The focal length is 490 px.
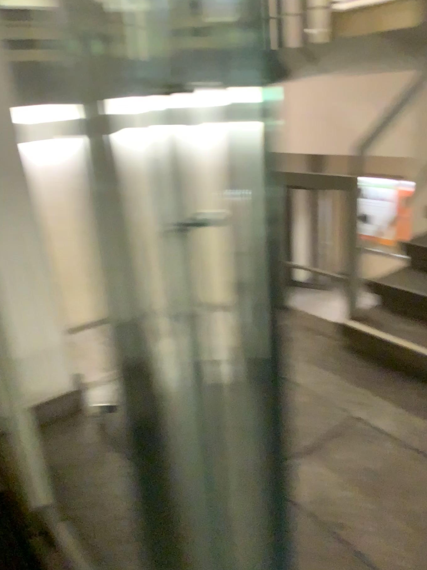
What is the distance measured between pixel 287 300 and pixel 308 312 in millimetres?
193

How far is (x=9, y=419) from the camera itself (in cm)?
202

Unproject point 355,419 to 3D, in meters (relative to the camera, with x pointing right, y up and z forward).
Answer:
(0.63, -0.60, 2.21)

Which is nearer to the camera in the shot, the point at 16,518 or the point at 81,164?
the point at 16,518

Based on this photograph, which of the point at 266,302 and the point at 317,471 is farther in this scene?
the point at 266,302

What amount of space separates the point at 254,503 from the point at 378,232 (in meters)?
1.51

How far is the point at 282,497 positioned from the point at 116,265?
1382 millimetres

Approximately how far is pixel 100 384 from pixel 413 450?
1.58 metres

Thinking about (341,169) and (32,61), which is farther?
(341,169)

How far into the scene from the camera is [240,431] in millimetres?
2296

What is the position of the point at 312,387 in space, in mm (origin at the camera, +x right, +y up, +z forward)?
(504, -515, 2503)

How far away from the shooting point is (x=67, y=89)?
7.23ft

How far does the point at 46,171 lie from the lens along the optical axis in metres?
2.26

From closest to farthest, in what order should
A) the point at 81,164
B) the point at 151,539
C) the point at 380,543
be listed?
the point at 380,543 < the point at 151,539 < the point at 81,164

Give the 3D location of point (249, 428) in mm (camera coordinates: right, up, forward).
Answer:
(171, -676, 2327)

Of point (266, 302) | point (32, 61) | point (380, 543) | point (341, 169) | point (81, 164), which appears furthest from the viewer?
point (266, 302)

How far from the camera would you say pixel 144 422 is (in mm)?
2409

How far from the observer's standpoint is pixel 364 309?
2782mm

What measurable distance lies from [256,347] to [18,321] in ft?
4.25

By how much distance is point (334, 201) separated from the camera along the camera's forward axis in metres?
2.80

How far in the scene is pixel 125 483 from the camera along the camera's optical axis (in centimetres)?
200

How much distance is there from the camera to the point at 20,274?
2.27 m

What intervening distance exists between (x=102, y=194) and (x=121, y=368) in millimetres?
978
